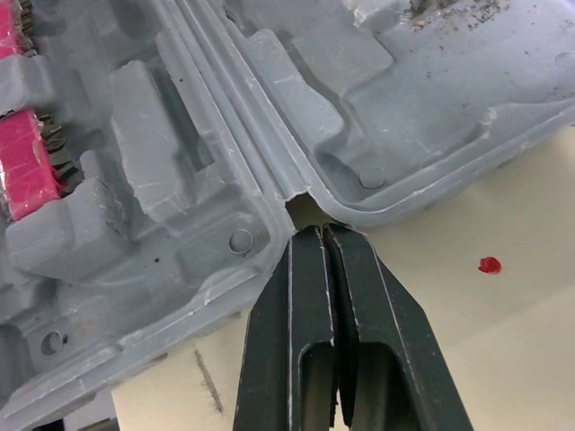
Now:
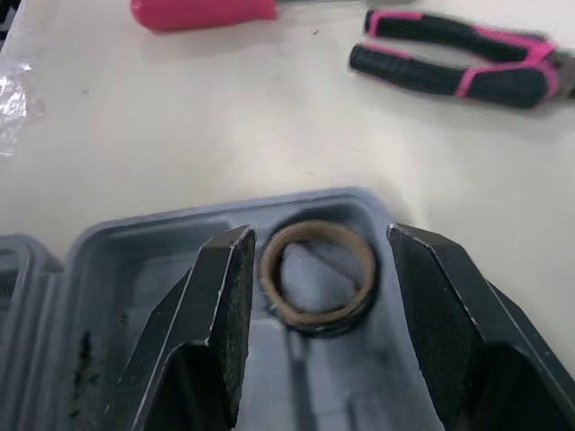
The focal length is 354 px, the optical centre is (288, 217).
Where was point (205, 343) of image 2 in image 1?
on the gripper
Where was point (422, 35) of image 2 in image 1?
out of view
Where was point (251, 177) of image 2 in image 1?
out of view
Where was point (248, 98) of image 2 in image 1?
out of view
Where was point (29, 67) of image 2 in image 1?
out of view
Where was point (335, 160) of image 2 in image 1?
out of view
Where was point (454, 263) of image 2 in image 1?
on the gripper
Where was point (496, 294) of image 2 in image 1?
on the gripper
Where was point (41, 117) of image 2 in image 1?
out of view
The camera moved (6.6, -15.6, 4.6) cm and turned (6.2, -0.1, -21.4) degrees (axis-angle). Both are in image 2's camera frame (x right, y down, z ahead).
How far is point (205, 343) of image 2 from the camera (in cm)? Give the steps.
Same point in image 1: it moves with the camera, so can't triangulate
Depth ≈ 5.8 cm
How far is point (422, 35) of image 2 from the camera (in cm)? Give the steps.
Same point in image 1: out of view, so can't triangulate
Depth ≈ 19.6 cm
